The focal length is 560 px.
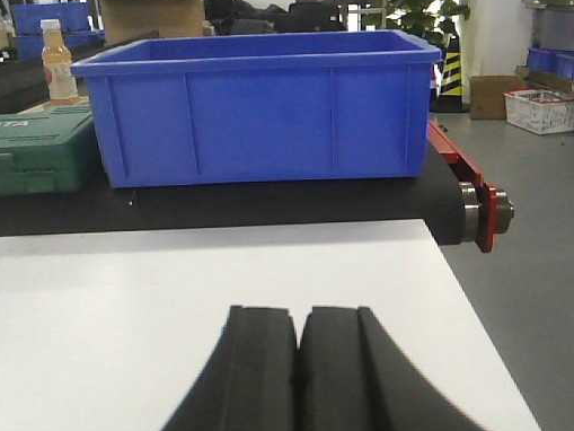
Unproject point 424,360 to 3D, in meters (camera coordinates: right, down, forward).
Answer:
(0.114, 0.120, 0.466)

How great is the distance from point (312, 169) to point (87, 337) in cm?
36.4

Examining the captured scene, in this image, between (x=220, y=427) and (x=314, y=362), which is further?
(x=314, y=362)

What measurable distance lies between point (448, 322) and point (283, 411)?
17.90 inches

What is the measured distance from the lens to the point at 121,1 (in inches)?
98.68

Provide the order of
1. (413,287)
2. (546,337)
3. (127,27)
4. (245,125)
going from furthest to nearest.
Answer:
(127,27), (546,337), (245,125), (413,287)

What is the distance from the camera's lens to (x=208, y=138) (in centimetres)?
74.5

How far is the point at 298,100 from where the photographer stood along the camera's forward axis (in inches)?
28.25

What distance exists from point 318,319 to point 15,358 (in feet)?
1.54

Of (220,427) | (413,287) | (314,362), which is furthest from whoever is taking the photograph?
(413,287)

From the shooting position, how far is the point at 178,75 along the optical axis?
27.81 inches

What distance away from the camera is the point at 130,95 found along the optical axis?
0.72 meters

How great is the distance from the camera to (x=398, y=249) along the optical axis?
0.65m

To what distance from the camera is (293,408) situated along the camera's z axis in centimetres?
8.8

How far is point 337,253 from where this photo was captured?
65.3 cm

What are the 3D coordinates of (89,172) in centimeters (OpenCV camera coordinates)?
(-28.3, -6.3, 80.9)

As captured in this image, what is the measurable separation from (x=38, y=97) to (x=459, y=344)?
51.06 inches

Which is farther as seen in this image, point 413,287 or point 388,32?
point 388,32

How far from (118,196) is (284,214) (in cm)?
23.0

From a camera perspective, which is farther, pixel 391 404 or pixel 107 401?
pixel 107 401

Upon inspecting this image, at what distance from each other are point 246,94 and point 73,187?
273 millimetres

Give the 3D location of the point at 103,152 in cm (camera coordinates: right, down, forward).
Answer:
(-24.8, -8.5, 76.2)

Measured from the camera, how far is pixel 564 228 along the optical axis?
7.852ft
